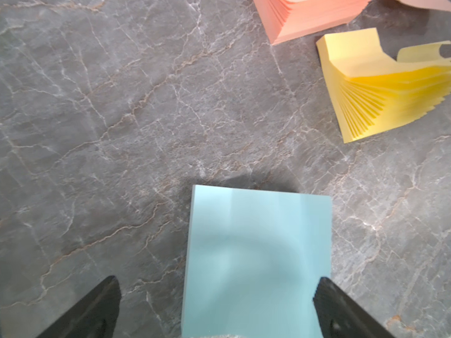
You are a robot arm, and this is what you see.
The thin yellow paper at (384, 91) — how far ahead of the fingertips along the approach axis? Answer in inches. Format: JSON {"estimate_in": 3.0}
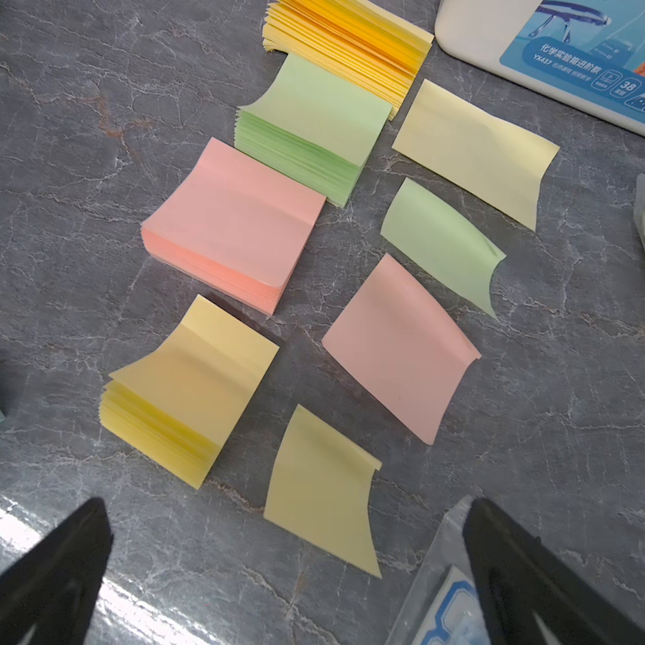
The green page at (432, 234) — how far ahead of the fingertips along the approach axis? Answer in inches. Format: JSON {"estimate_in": 6.4}
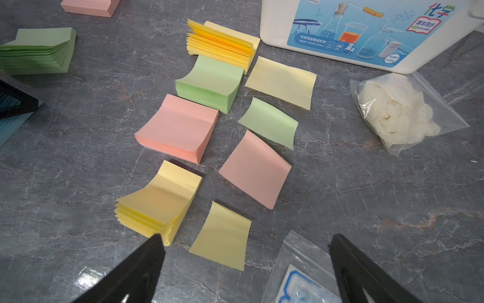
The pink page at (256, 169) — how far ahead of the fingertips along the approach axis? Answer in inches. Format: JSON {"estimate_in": 4.9}
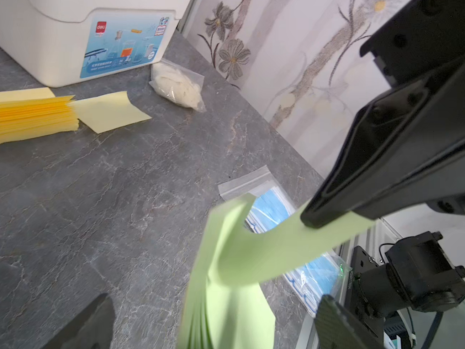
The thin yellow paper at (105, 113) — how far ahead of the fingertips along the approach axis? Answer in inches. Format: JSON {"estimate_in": 11.9}
